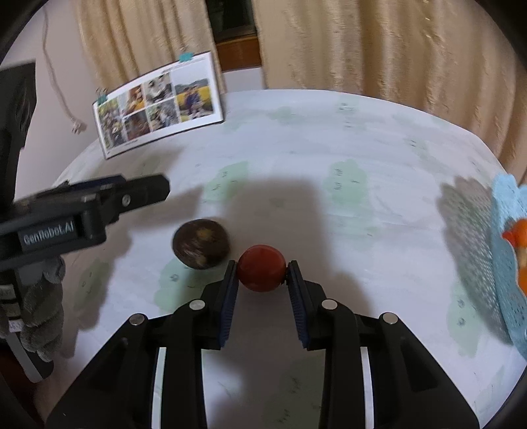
Input: Which is longer, physically speaking: the round red fruit at [261, 267] or the dark brown round fruit at [201, 243]?
Output: the dark brown round fruit
Input: Which 3D move takes the dark brown round fruit at [201, 243] to the round red fruit at [261, 267], stated as camera left/right, up/down and forward/back distances? Answer in mm.
Output: right by 40 mm; down by 9 mm; back by 24 mm
